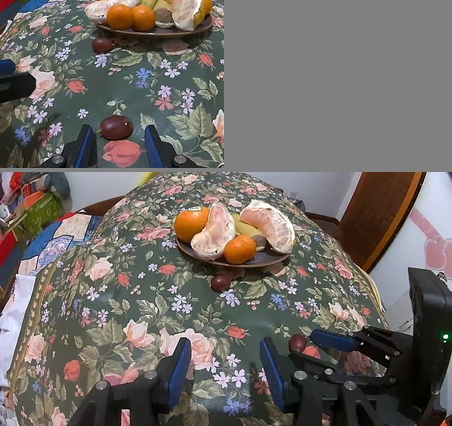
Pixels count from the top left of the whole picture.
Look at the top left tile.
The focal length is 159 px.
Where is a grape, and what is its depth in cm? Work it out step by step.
Location: (116, 123)
Endpoints: (99, 128), (133, 126)
Span in the image = sqrt((133 - 99)^2 + (128 - 126)^2) = 34 px
Physical span ≈ 2.7 cm
Distance = focal length * physical span / span in the image = 159 * 2.7 / 34 = 12.6 cm
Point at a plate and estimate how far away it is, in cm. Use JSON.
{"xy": [204, 28], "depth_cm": 17.0}
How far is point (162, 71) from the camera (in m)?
0.16
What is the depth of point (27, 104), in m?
0.16
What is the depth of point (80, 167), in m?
0.08
